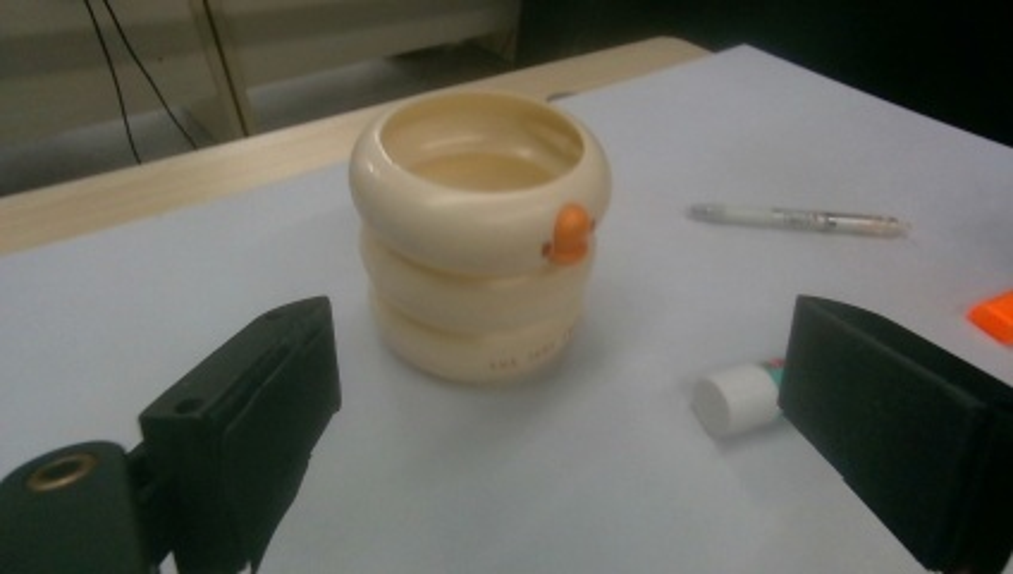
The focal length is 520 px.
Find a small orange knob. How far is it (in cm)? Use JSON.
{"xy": [565, 249], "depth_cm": 18.0}
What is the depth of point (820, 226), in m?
0.34
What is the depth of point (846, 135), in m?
0.44
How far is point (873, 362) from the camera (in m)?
0.08
